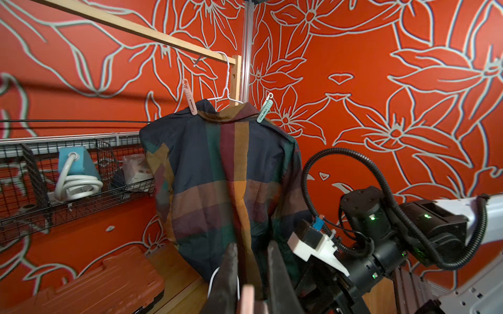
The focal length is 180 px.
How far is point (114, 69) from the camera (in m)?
0.46
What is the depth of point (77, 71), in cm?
40.1
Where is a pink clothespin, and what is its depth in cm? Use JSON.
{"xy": [186, 86], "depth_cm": 37.3}
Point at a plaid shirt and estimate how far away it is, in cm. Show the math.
Location: (224, 161)
Edge pixels: (210, 103), (252, 283)
Span in the image = sqrt((252 - 210)**2 + (283 - 103)**2) = 185 px
Physical span ~ 38.8 cm
Distance from the camera = focal length * physical span / span in the image = 180 * 38.8 / 185 = 37.8 cm
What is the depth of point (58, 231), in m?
0.43
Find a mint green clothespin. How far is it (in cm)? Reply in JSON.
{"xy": [268, 104], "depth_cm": 42.7}
